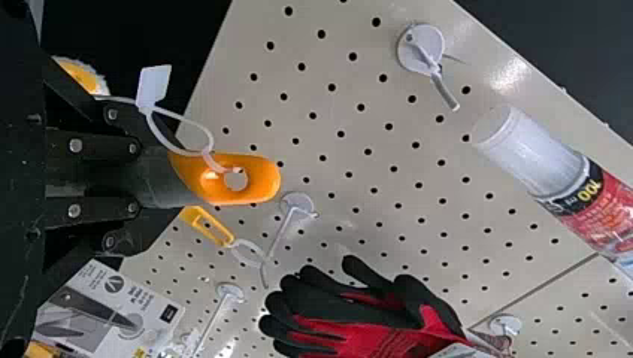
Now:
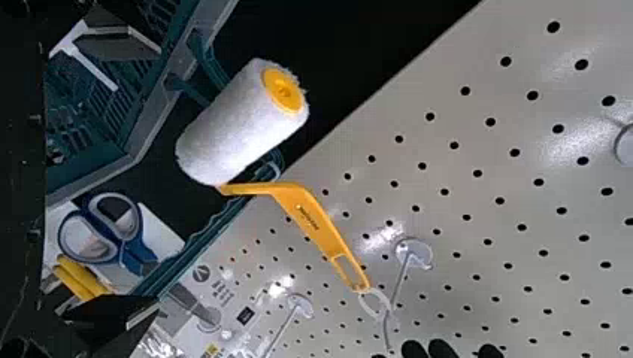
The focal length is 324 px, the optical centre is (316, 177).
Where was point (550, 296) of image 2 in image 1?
[416, 205]
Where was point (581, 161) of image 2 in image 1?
[382, 79]
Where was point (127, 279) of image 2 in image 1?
hidden
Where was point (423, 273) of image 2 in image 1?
[313, 222]
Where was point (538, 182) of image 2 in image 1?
[360, 108]
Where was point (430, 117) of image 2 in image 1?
[255, 77]
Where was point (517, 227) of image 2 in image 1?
[364, 153]
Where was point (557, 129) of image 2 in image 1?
[353, 57]
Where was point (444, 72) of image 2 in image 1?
[246, 34]
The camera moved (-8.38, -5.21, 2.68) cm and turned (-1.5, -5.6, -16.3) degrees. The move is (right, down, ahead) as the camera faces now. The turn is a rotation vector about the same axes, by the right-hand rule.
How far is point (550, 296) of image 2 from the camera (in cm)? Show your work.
Match in image 1: (416, 205)
Lens distortion: small
With the camera's turn undone = (416, 205) rotated by (1.5, 5.6, 16.3) degrees = (440, 230)
Shift in x = 440 − 550 = -110 px
Pixels from centre = 440 − 316 = 124 px
Depth = (focal length × move right − pixels from centre × move ahead) / shift = (324 × (-8.38) − 124 × 2.68) / (-110) = (-2715.12 − 332.32) / (-110) = -3047.44 / (-110) = 27.7 cm
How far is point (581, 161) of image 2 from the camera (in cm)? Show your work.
Match in image 1: (382, 79)
Lens distortion: small
With the camera's turn undone = (382, 79) rotated by (1.5, 5.6, 16.3) degrees = (443, 95)
Shift in x = 443 − 581 = -138 px
Pixels from centre = 443 − 316 = 127 px
Depth = (focal length × move right − pixels from centre × move ahead) / shift = (324 × (-8.38) − 127 × 2.68) / (-138) = (-2715.12 − 340.36) / (-138) = -3055.48 / (-138) = 22.1 cm
